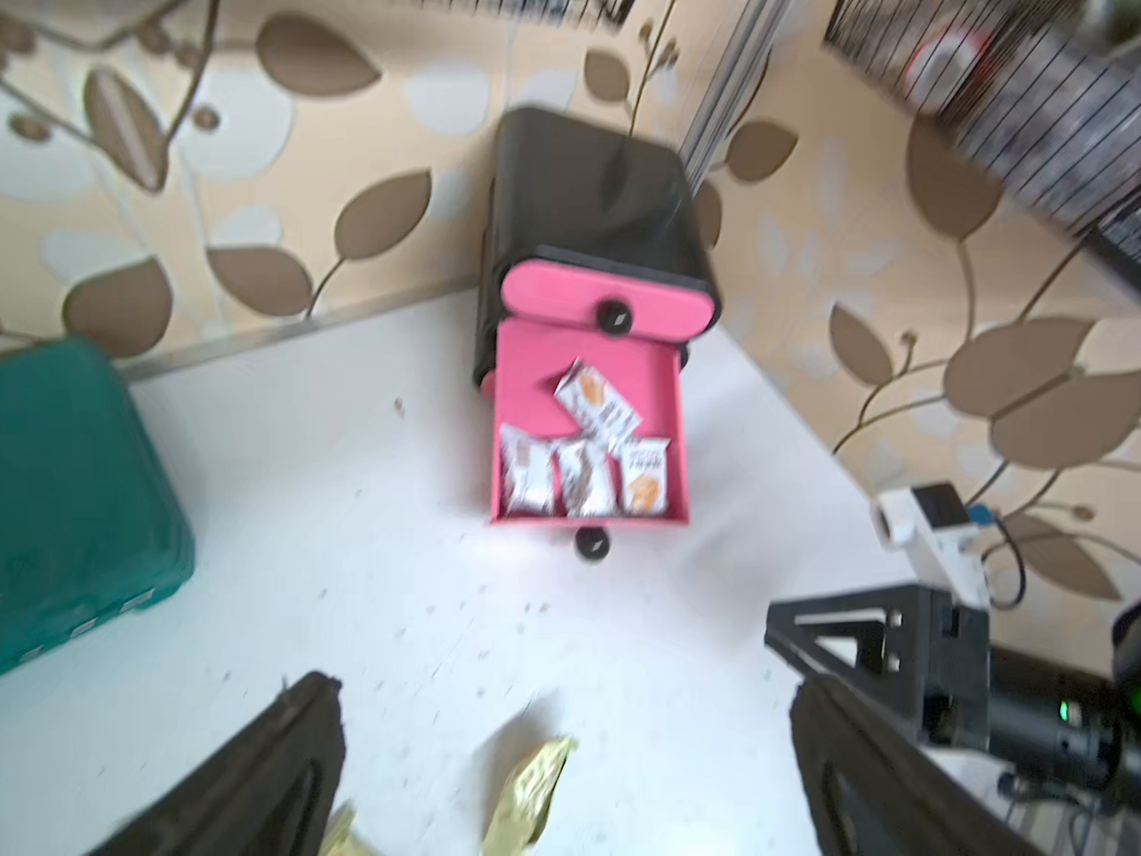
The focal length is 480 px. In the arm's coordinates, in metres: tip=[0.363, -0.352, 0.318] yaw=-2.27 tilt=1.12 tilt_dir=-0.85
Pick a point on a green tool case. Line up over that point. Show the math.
Green tool case: at (39, 530)
Where the gripper would land: (441, 766)
Error right in the image ≈ -0.256 m
Error up in the image ≈ 0.104 m
Image right, in the arm's axes = (cos(yaw), sin(yaw)) = (cos(-2.27), sin(-2.27)) = (-0.644, -0.765)
Image up, in the arm's axes = (-sin(yaw), cos(yaw)) = (0.765, -0.644)
Move = error right × image right + error up × image up = -0.256 × (-0.644, -0.765) + 0.104 × (0.765, -0.644) = (0.244, 0.129) m
New position = tip + move = (0.363, -0.352) + (0.244, 0.129) = (0.607, -0.223) m
Length of the move = √(0.244² + 0.129²) = 0.276 m
Lined up to begin with (within 0.02 m)? 0.276 ≥ 0.02, so no
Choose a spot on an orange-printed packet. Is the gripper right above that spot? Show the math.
Orange-printed packet: at (585, 394)
Where the gripper would land: (441, 766)
Error right in the image ≈ 0.077 m
Error up in the image ≈ 0.253 m
Image right, in the arm's axes = (cos(yaw), sin(yaw)) = (cos(-2.27), sin(-2.27)) = (-0.644, -0.765)
Image up, in the arm's axes = (-sin(yaw), cos(yaw)) = (0.765, -0.644)
Move = error right × image right + error up × image up = 0.077 × (-0.644, -0.765) + 0.253 × (0.765, -0.644) = (0.144, -0.222) m
New position = tip + move = (0.363, -0.352) + (0.144, -0.222) = (0.507, -0.574) m
Length of the move = √(0.144² + (-0.222)²) = 0.265 m
Lined up (within 0.02 m)? 0.265 ≥ 0.02, so no
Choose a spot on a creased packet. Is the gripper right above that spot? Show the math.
Creased packet: at (528, 474)
Where the gripper would land: (441, 766)
Error right in the image ≈ 0.035 m
Error up in the image ≈ 0.182 m
Image right, in the arm's axes = (cos(yaw), sin(yaw)) = (cos(-2.27), sin(-2.27)) = (-0.644, -0.765)
Image up, in the arm's axes = (-sin(yaw), cos(yaw)) = (0.765, -0.644)
Move = error right × image right + error up × image up = 0.035 × (-0.644, -0.765) + 0.182 × (0.765, -0.644) = (0.117, -0.144) m
New position = tip + move = (0.363, -0.352) + (0.117, -0.144) = (0.480, -0.496) m
Length of the move = √(0.117² + (-0.144)²) = 0.186 m
Lined up (within 0.02 m)? 0.186 ≥ 0.02, so no
